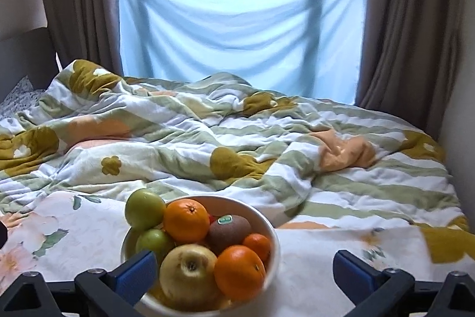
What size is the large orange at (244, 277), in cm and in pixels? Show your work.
Actual size ≈ 5.5 cm
Endpoints: (220, 254), (259, 292)
Apparent size = √((259 − 220)² + (292 − 254)²) = 54 px
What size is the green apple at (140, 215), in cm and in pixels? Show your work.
Actual size ≈ 5.0 cm
Endpoints: (133, 228), (155, 194)
Apparent size = √((155 − 133)² + (228 − 194)²) = 40 px
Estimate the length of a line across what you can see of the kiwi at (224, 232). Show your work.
Actual size ≈ 5.9 cm
Endpoints: (207, 242), (248, 221)
Apparent size = √((248 − 207)² + (242 − 221)²) = 46 px
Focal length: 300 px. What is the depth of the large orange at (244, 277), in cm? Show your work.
Distance from the camera = focal length × actual size ÷ apparent size = 300 × 5.5 ÷ 54 = 30.6 cm
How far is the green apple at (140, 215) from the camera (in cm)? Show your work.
Distance from the camera = focal length × actual size ÷ apparent size = 300 × 5.0 ÷ 40 = 37.5 cm
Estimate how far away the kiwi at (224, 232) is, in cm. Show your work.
Distance from the camera = focal length × actual size ÷ apparent size = 300 × 5.9 ÷ 46 = 38.5 cm
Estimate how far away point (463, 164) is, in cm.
91.3
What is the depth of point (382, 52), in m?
1.12
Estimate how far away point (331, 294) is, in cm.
33.4
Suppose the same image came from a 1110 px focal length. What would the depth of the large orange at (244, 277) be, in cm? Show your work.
Distance from the camera = focal length × actual size ÷ apparent size = 1110 × 5.5 ÷ 54 = 113.1 cm
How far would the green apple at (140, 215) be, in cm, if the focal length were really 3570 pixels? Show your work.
Distance from the camera = focal length × actual size ÷ apparent size = 3570 × 5.0 ÷ 40 = 446.2 cm
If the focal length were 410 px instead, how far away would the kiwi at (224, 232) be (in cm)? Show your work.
Distance from the camera = focal length × actual size ÷ apparent size = 410 × 5.9 ÷ 46 = 52.6 cm
